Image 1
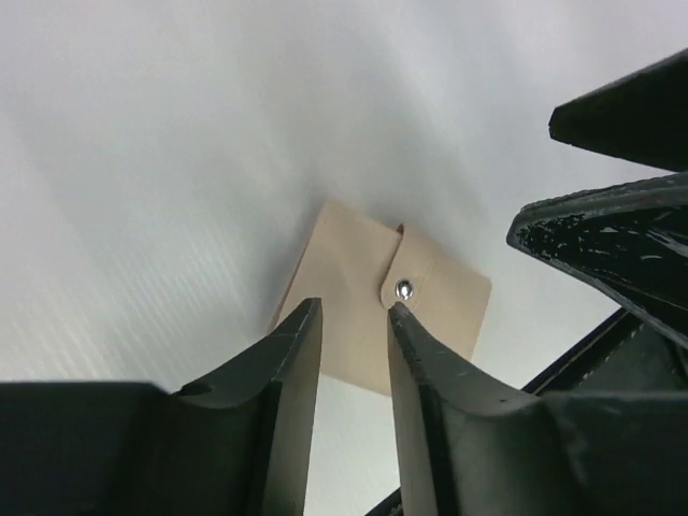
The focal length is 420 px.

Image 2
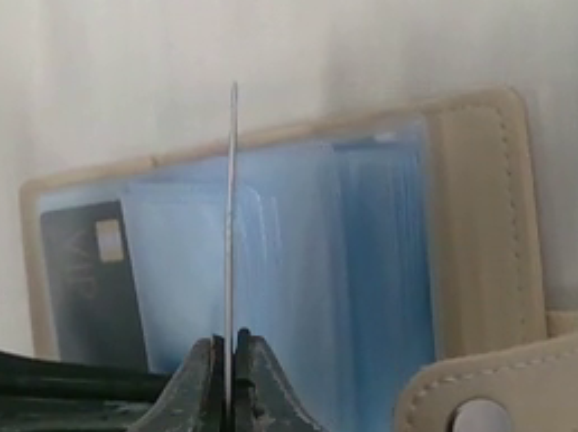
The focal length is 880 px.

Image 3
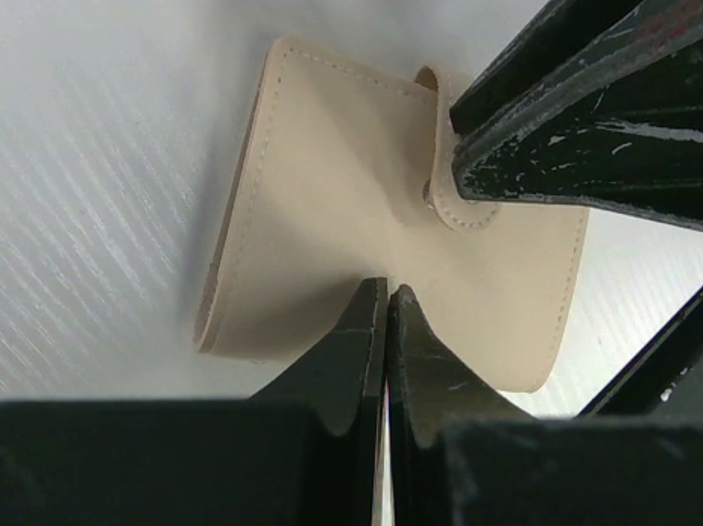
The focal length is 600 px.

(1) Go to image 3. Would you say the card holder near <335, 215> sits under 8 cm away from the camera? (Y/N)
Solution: N
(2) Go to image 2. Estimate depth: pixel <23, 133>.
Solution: 26.7 cm
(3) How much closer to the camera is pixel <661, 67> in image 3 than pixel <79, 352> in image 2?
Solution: 15.2 cm
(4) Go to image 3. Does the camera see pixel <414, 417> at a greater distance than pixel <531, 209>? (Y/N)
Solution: N
